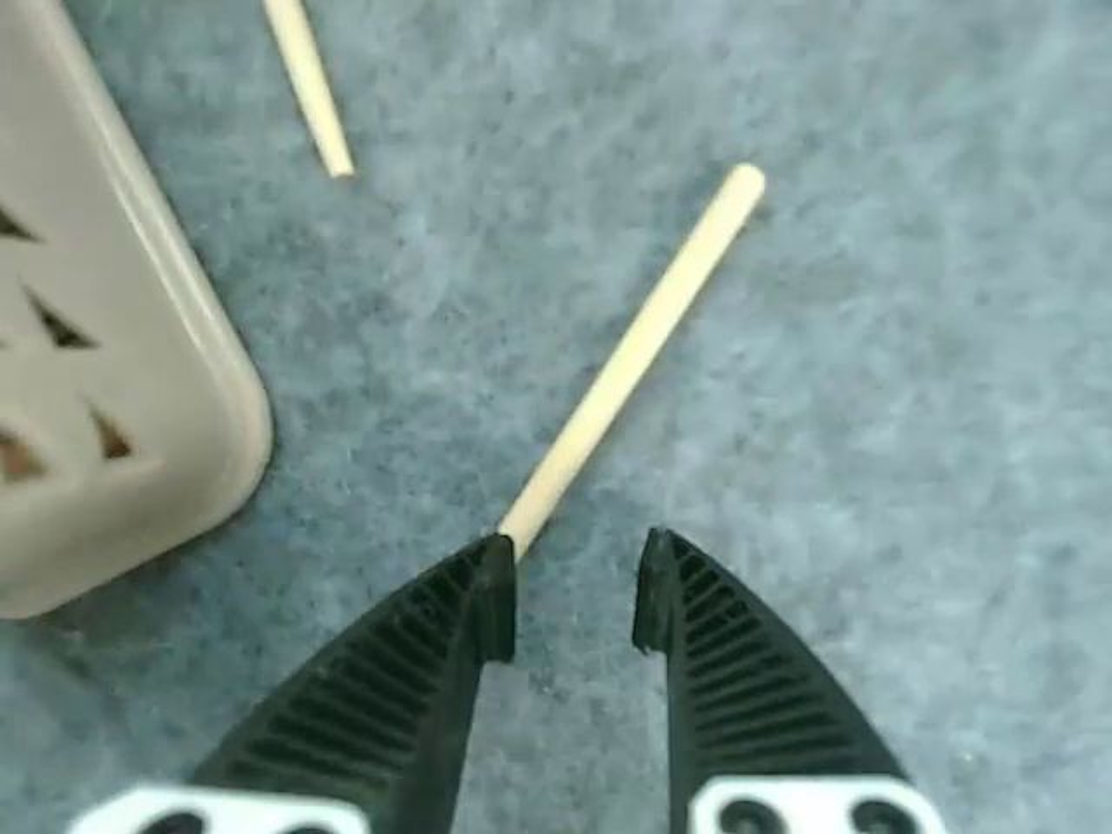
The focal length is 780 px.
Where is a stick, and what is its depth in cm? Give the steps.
Pixel: (735, 200)
Opposite edges: (512, 537), (756, 169)
Size in the image = √((756 − 512)² + (537 − 169)²) = 442 px
Physical size ≈ 6.9 cm
Distance = focal length × physical size / size in the image = 780 × 6.9 / 442 = 12.2 cm
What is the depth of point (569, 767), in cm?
13.3
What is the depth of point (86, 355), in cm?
10.8
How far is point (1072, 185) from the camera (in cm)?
11.4
